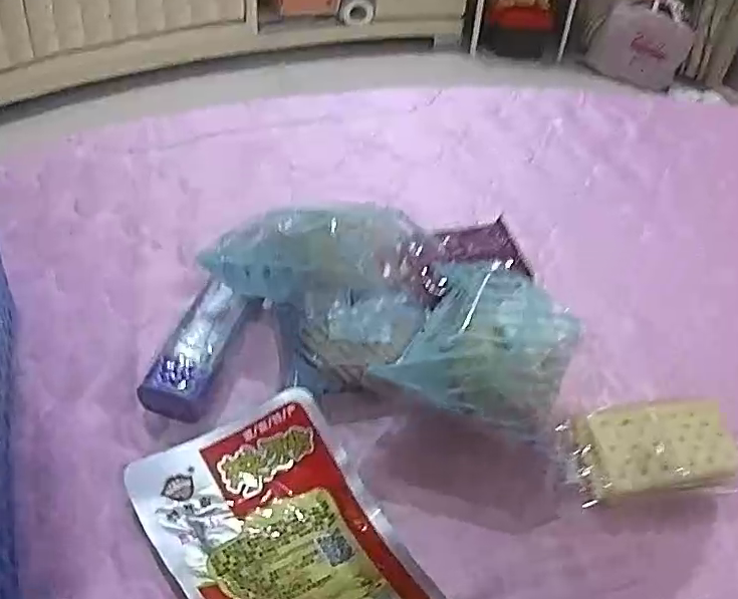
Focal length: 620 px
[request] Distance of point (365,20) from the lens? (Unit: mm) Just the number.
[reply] 1502
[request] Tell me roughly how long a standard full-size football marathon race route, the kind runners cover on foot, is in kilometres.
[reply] A standard marathon route is about 42.2 kilometres long.
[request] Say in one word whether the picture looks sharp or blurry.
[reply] Blurry
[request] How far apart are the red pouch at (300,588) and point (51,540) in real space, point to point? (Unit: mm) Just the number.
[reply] 98
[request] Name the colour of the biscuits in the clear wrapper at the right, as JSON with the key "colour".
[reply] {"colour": "pale yellow"}
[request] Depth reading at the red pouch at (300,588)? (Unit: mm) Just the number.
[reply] 188
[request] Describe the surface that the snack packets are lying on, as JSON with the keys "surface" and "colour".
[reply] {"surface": "soft fabric cover", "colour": "pink"}
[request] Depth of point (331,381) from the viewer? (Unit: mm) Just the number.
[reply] 253
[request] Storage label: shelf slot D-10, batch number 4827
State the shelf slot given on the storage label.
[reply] The shelf slot is D-10.
